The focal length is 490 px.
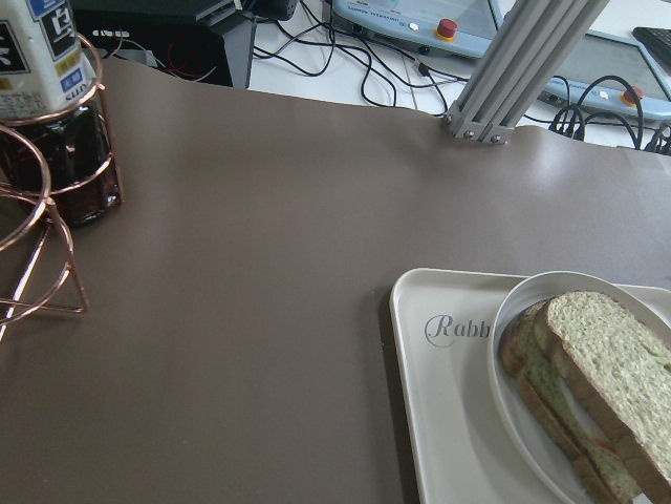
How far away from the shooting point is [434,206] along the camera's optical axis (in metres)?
0.448

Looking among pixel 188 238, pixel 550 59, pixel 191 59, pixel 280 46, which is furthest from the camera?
pixel 280 46

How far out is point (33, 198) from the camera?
11.32 inches

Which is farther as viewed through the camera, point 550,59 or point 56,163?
point 550,59

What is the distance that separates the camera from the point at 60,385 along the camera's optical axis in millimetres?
288

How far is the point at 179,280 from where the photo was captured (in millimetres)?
344

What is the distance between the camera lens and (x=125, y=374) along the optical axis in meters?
0.302

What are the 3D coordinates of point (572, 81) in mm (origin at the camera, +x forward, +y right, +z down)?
(777, 378, -277)

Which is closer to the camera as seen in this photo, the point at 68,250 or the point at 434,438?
the point at 68,250

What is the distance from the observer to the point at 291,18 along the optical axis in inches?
28.79

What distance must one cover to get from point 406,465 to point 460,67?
2.128ft

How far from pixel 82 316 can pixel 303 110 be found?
0.891 feet

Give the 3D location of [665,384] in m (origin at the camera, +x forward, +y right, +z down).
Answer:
(0.347, 0.236, 0.093)

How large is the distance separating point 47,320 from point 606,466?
378 millimetres

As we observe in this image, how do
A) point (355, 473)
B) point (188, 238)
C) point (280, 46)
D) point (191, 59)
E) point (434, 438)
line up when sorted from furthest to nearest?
1. point (280, 46)
2. point (191, 59)
3. point (188, 238)
4. point (434, 438)
5. point (355, 473)

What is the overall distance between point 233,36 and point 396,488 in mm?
427

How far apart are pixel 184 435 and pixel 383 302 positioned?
0.170 m

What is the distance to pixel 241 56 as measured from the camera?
0.514m

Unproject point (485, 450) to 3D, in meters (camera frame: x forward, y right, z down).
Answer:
(0.339, 0.104, 0.136)

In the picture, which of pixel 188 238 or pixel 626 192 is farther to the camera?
pixel 626 192

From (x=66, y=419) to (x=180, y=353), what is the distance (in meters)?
0.073

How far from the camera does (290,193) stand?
1.351 feet

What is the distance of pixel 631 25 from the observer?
3.404ft
